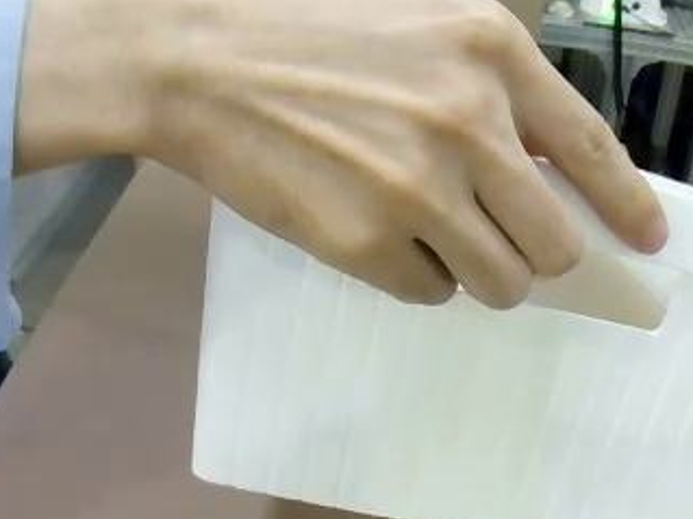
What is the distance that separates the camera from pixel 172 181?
3.002 ft

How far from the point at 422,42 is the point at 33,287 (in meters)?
2.230

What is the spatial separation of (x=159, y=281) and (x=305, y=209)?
59.0 centimetres

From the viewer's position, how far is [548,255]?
0.211 metres

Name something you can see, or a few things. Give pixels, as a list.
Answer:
- basket (528,396)

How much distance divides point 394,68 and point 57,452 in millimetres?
505

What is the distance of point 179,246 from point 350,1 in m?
0.637

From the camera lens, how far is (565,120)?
21.0cm

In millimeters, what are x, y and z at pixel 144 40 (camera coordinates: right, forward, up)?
(-55, 208, 61)

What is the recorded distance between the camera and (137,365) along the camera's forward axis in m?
0.672

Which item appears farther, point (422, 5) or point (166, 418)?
point (166, 418)

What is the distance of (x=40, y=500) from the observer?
553 mm

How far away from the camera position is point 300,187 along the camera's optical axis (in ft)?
0.669

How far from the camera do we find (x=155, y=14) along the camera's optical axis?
8.20 inches

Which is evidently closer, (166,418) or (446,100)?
(446,100)

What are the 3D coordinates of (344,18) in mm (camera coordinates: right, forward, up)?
(-1, 201, 63)

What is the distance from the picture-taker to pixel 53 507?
21.61 inches
